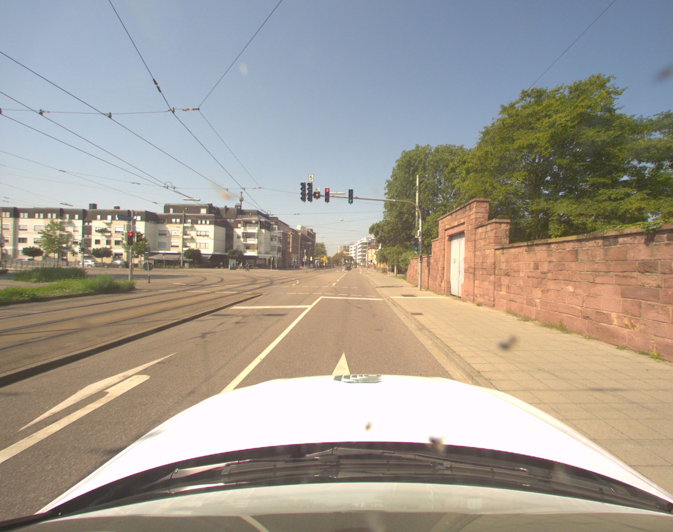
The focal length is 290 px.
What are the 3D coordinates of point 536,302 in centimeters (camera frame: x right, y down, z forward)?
(496, 90, 692)

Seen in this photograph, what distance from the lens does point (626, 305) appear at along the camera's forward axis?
178 inches

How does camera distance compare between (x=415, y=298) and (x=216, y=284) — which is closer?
(x=415, y=298)

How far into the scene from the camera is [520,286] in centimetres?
762

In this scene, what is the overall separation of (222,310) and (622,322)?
33.2 feet

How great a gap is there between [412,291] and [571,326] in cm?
1084

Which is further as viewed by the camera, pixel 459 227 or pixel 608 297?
pixel 459 227

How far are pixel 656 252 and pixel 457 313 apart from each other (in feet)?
14.9

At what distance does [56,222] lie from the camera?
68.1 meters

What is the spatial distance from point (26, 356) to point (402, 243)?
34.0 m

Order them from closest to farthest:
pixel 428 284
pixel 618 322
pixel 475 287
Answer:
1. pixel 618 322
2. pixel 475 287
3. pixel 428 284

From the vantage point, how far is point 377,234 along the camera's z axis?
3078 centimetres

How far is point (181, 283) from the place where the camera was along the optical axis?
21635 mm

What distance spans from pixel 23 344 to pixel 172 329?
7.78 ft

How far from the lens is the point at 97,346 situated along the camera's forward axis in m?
5.49

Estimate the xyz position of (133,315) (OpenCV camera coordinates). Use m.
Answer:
(-5.85, 1.42, 8.86)

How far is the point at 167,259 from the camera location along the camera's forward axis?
67500 mm

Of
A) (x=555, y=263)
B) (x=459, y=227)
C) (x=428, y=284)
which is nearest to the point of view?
(x=555, y=263)

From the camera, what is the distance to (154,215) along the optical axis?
231ft

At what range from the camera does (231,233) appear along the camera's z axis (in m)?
75.9

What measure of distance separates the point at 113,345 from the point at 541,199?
18083mm

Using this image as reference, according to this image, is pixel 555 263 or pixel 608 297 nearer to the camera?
pixel 608 297

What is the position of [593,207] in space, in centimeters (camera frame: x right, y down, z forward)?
(1205, -271, 1289)
